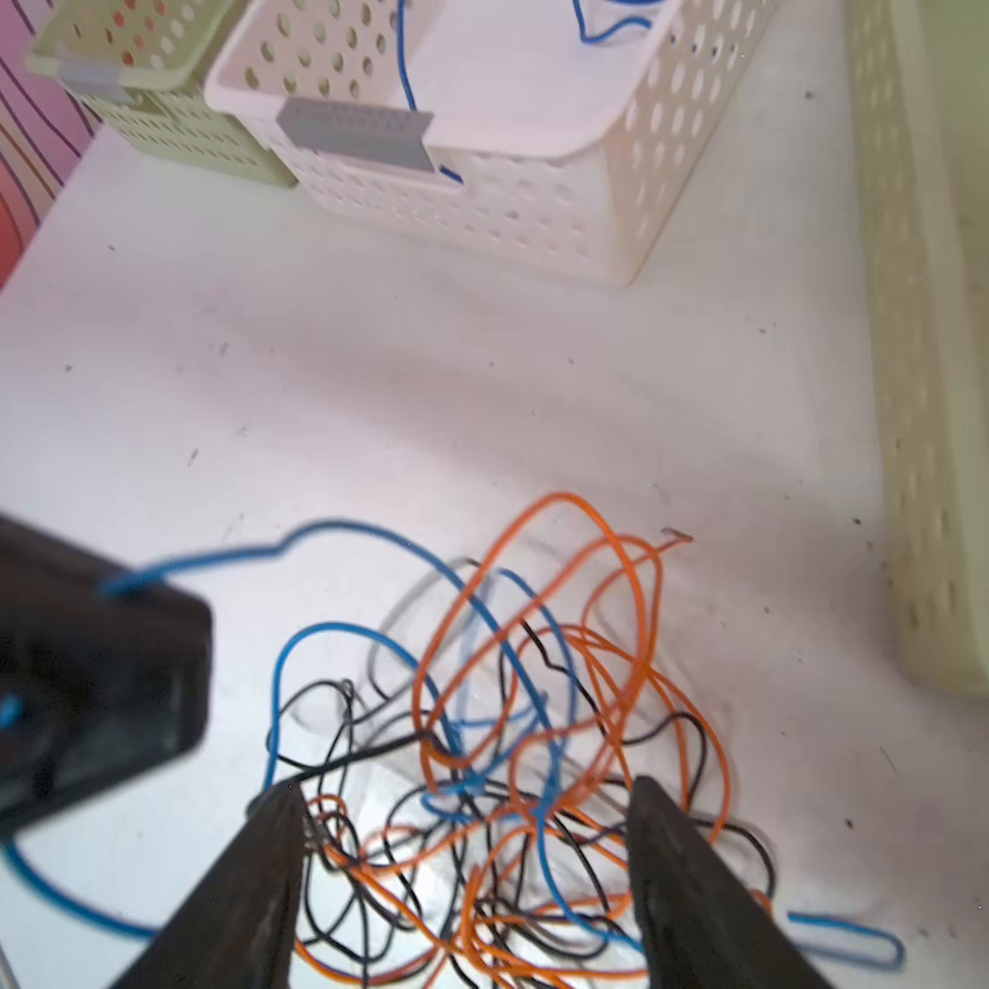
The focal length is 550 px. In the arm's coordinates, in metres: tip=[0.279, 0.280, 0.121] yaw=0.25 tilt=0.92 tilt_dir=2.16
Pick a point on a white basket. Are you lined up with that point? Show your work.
White basket: at (571, 132)
Spot straight below the gripper: (580, 768)
Gap right in the image ≈ 0.032 m
Gap up in the image ≈ 0.160 m
Image right, in the arm's axes = (cos(yaw), sin(yaw)) = (cos(0.25), sin(0.25)) = (0.969, 0.247)
Image up, in the arm's axes = (-sin(yaw), cos(yaw)) = (-0.247, 0.969)
Move = gap right × image right + gap up × image up = 0.032 × (0.969, 0.247) + 0.160 × (-0.247, 0.969) = (-0.009, 0.163) m
New position = tip + move = (0.279, 0.280) + (-0.009, 0.163) = (0.270, 0.443) m
Length of the move = √((-0.009)² + 0.163²) = 0.163 m
Lined up (within 0.02 m)? 0.163 ≥ 0.02, so no
